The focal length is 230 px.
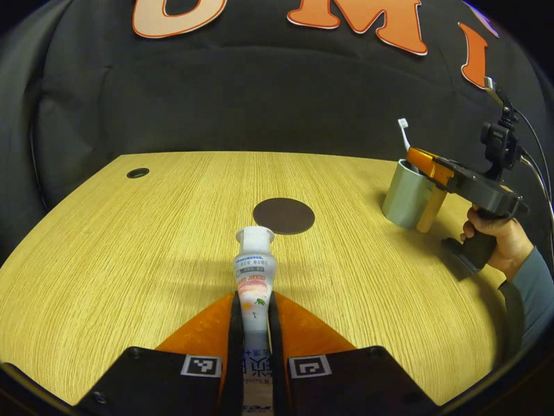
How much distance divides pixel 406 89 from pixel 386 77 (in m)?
0.074

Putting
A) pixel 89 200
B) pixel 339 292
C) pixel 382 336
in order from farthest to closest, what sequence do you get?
pixel 89 200
pixel 339 292
pixel 382 336

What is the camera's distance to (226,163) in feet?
1.640

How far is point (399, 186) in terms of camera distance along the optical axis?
1.087 feet

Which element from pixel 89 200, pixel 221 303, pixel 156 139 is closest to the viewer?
pixel 221 303

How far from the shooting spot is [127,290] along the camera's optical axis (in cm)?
19.7

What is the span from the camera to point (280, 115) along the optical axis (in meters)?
0.493

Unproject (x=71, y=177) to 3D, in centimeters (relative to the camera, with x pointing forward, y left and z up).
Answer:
(42.7, 59.4, 10.4)

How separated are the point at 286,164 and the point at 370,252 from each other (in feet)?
1.032

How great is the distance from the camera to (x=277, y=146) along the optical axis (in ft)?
1.828

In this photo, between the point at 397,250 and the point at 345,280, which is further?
the point at 397,250

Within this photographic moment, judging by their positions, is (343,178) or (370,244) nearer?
(370,244)

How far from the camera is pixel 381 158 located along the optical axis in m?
0.585

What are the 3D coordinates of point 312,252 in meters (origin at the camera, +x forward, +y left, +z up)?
(0.285, -0.047, -0.067)

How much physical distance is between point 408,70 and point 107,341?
2.717 ft

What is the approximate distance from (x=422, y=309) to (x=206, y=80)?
630 mm

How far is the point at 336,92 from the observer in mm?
455

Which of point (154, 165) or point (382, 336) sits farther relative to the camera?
point (154, 165)

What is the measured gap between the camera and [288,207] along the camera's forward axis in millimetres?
368

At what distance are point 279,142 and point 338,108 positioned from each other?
183 mm

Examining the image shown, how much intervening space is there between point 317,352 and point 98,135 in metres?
0.735

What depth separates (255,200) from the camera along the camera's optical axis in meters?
0.377

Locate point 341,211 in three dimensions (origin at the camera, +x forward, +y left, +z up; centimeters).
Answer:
(37.0, -11.1, -0.6)
